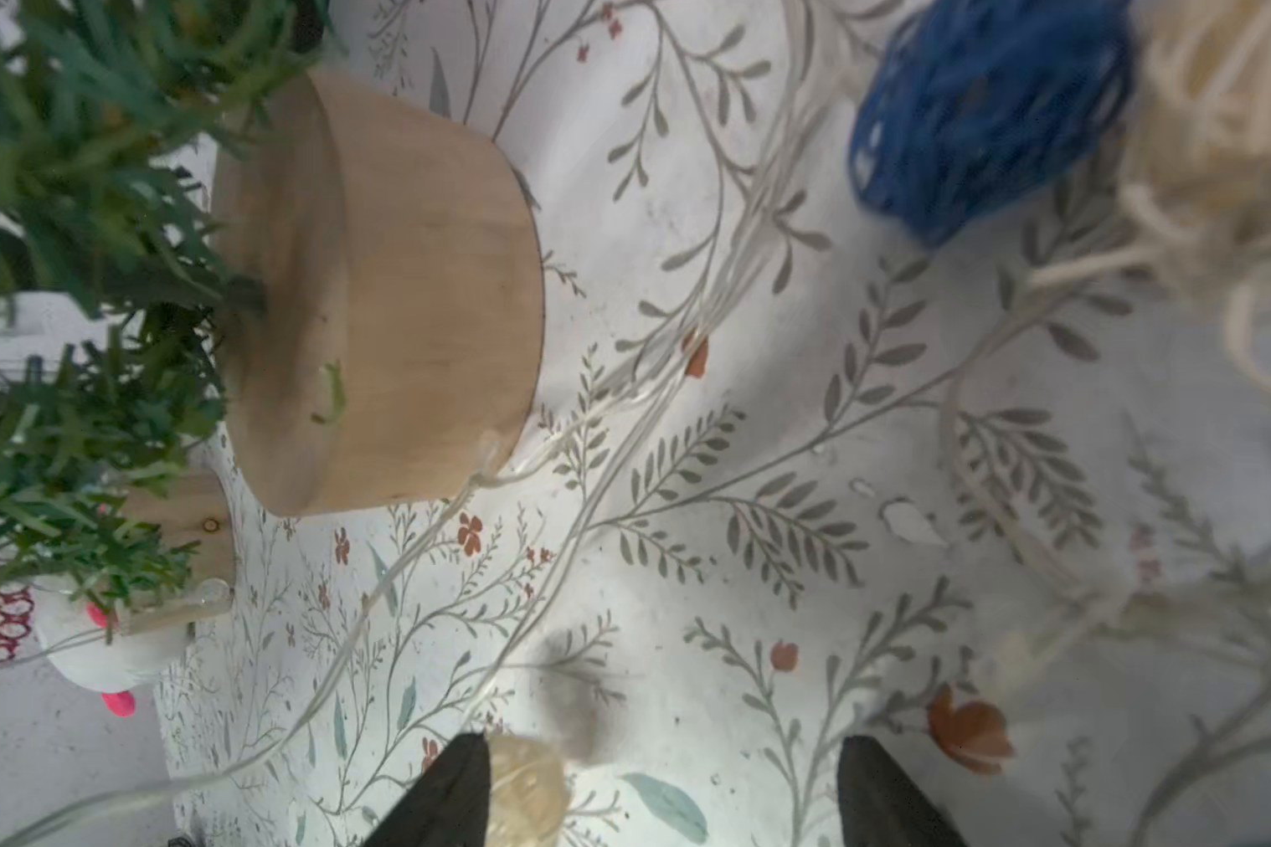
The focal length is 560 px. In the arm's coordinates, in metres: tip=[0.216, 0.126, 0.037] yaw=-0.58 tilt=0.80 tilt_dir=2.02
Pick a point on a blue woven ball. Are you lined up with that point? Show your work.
Blue woven ball: pixel (1002, 86)
Going straight down, the gripper lands at: (760, 703)
Offset right in the image ≈ 0.042 m
Offset up in the image ≈ 0.097 m
Image right, in the arm's axes = (cos(yaw), sin(yaw)) = (cos(-0.58), sin(-0.58)) = (0.836, -0.548)
Image up, in the arm's axes = (-sin(yaw), cos(yaw)) = (0.548, 0.836)
Move = offset right × image right + offset up × image up = 0.042 × (0.836, -0.548) + 0.097 × (0.548, 0.836) = (0.088, 0.058) m
Target = tip + move = (0.216, 0.126) + (0.088, 0.058) = (0.304, 0.184) m
Distance to move = √(0.088² + 0.058²) = 0.105 m
Lined up (within 0.02 m)? 0.105 ≥ 0.02, so no
